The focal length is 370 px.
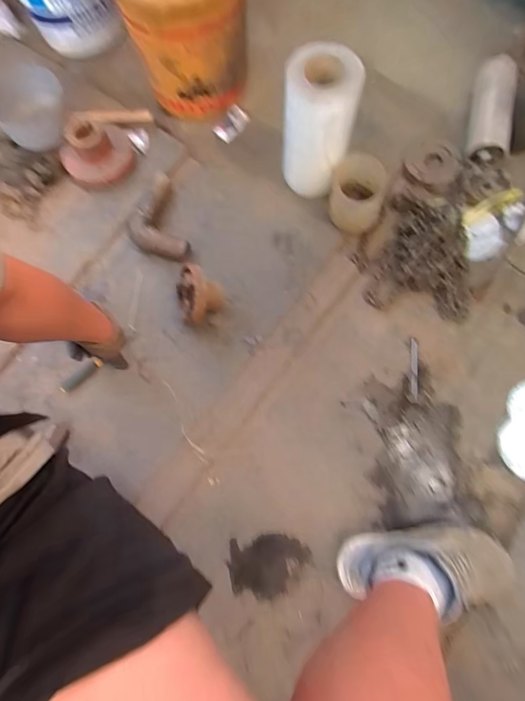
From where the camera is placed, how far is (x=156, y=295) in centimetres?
82.8

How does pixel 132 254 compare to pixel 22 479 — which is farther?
pixel 132 254

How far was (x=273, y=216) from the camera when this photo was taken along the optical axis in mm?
887

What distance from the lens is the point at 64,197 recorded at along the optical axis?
2.987 feet

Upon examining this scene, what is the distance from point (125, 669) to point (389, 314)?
0.74 meters

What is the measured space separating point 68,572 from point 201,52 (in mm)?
969

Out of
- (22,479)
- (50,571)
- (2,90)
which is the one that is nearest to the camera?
(50,571)

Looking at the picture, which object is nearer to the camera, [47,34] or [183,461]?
[183,461]

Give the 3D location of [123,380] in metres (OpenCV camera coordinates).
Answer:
(-0.298, 0.065, 0.795)

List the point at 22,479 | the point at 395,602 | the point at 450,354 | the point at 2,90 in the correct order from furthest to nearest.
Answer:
the point at 2,90
the point at 450,354
the point at 395,602
the point at 22,479

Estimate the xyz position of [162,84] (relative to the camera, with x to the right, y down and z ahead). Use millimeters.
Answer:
(-237, -633, 886)

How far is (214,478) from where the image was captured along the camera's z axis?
0.74m

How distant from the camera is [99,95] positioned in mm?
988

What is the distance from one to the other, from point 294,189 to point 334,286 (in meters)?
0.26

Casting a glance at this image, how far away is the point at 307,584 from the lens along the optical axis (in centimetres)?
68.7

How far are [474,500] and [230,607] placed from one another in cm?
50.8

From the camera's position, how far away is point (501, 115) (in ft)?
2.82

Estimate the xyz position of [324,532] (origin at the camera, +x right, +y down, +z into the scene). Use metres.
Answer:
(0.119, 0.350, 0.714)

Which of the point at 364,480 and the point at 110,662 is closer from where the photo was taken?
the point at 110,662

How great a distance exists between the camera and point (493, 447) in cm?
74.5

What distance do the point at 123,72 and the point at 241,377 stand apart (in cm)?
89.4

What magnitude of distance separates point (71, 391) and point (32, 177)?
549mm

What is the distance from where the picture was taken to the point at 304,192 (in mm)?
886
